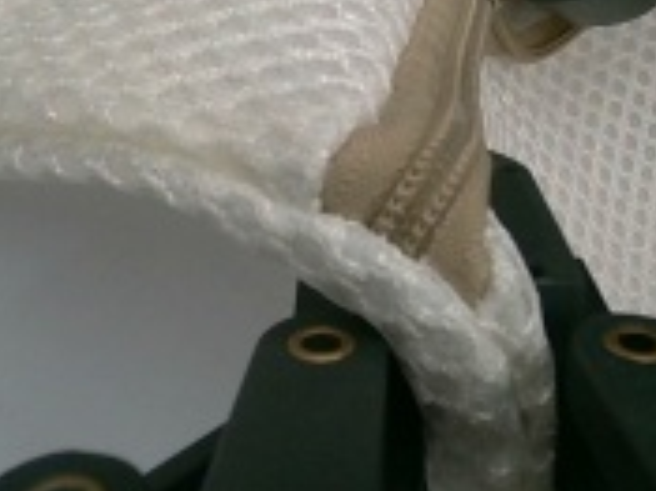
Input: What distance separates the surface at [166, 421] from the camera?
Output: 0.117 meters.
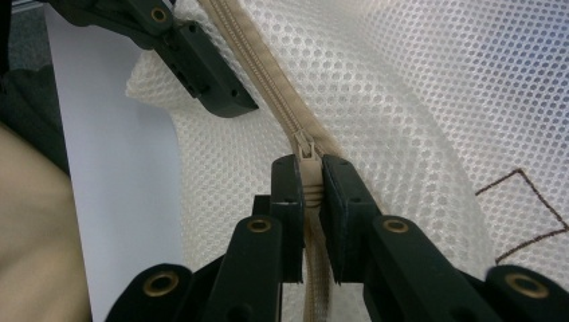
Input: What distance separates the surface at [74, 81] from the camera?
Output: 0.176 meters.
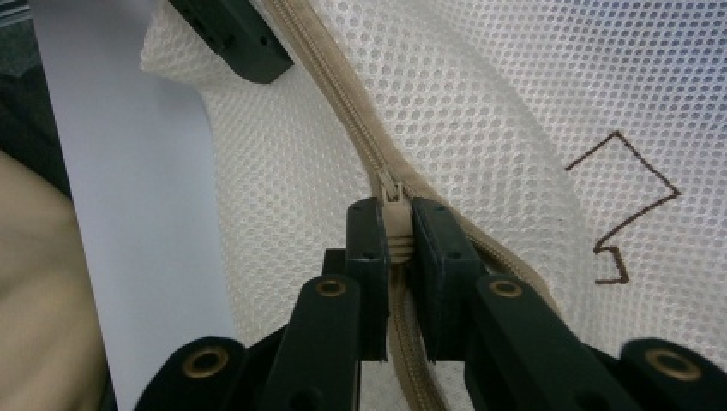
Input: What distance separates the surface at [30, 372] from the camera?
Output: 0.176 meters.
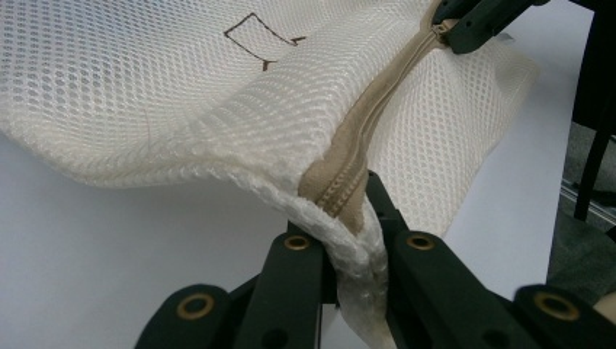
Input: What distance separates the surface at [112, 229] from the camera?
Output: 0.128 meters.
